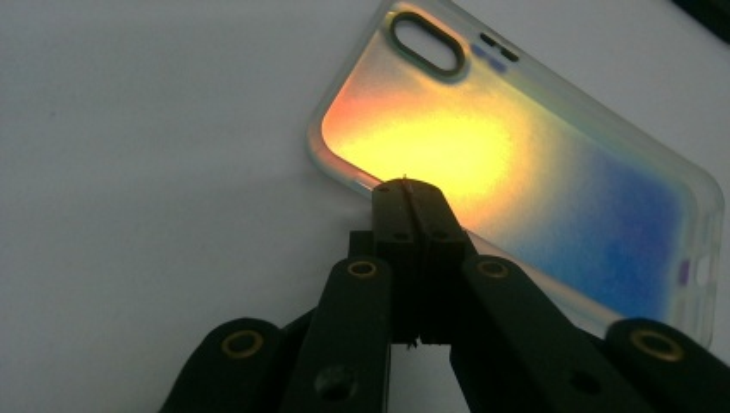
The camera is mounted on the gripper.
Would you say the point at <138, 350> is behind the point at <226, 64>, depth-wise, from the camera's view?
[a] No
[b] Yes
=> [a]
Between the point at <138, 350> and the point at <226, 64>, how far is it?
[a] 46 mm
[b] 160 mm
[c] 25 mm
[d] 86 mm
=> [d]
I need the actual distance from the point at <433, 26> to the point at <429, 135>, not the on-screen one.
[a] 71 mm
[b] 48 mm
=> [b]
With the point at <47, 246> as zero, what's the depth of the point at <433, 26>?
[a] 25 mm
[b] 82 mm
[c] 46 mm
[d] 14 mm
=> [c]
Depth to the point at <173, 186>, please.
[a] 175 mm
[b] 105 mm
=> [b]
Depth reading at the point at <202, 252>?
[a] 519 mm
[b] 303 mm
[c] 177 mm
[d] 103 mm
=> [d]
How far does the camera sit from the point at <429, 135>?
[a] 122 mm
[b] 176 mm
[c] 254 mm
[d] 366 mm
=> [a]
Between the point at <173, 186> and the point at <47, 246>, how far is it?
[a] 46 mm
[b] 33 mm
=> [b]
